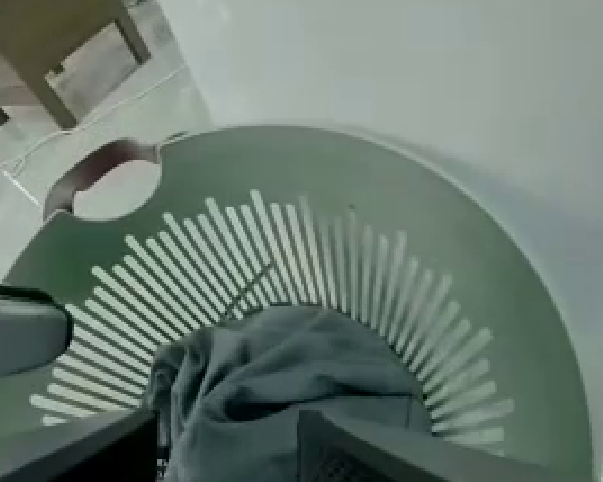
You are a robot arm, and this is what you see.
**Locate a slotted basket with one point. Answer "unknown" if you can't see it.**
(498, 271)

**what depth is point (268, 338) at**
~0.341 meters

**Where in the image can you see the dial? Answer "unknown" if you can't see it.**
unknown

